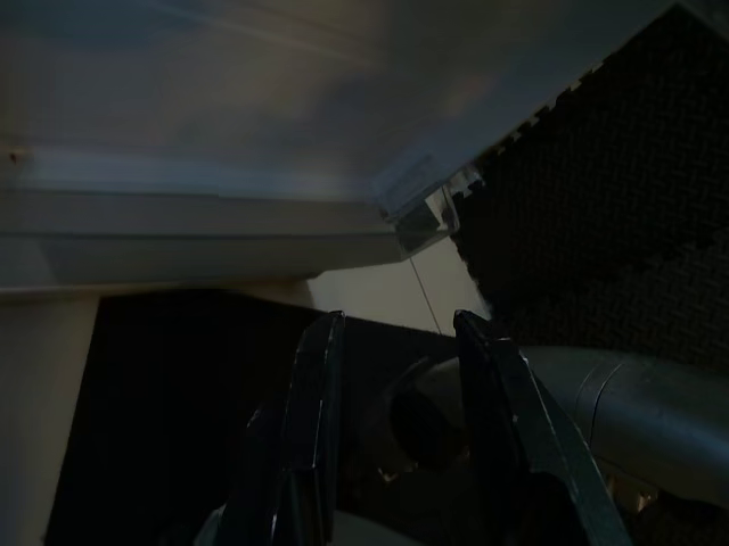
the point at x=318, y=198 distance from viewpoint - 0.52 metres.
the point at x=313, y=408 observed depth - 0.07 metres.
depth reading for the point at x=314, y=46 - 0.32 metres.
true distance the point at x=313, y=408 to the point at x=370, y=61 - 0.33 metres.
